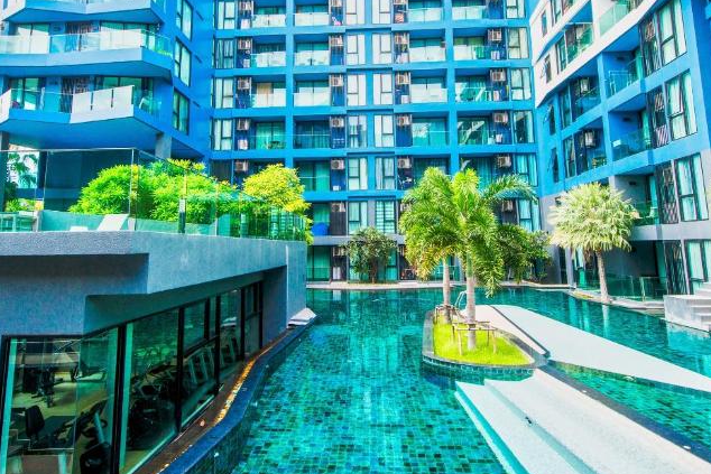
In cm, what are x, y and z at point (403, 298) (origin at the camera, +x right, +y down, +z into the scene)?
(231, 288, 2364)

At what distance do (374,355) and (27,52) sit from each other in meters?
20.5

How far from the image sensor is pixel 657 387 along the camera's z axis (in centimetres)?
919

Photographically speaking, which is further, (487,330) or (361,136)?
(361,136)

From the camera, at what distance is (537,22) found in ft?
94.7

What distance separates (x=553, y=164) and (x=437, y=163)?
7320 mm

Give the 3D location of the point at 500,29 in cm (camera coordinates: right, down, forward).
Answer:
(1010, -1449, 3162)

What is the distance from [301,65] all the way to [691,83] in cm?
2280

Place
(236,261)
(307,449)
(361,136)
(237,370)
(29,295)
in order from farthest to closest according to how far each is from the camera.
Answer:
(361,136) → (237,370) → (236,261) → (307,449) → (29,295)

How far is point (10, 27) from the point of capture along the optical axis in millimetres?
21650

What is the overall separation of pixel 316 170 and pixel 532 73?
53.1 ft

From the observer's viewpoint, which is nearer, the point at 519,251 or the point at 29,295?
the point at 29,295

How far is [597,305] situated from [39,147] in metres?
27.4

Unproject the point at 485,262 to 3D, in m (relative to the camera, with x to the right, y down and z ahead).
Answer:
(3.03, 0.55, 11.29)

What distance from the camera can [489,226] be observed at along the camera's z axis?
11.4 metres

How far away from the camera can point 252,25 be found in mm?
32236

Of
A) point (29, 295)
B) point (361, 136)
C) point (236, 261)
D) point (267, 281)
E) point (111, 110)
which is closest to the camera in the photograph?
point (29, 295)

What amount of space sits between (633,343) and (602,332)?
1.48 metres

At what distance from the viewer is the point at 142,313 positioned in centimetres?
660

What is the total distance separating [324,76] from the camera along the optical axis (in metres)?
32.3

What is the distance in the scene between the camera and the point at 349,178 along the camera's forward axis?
31958 mm

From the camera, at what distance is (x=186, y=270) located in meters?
6.50

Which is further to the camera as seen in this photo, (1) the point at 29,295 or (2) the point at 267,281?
(2) the point at 267,281
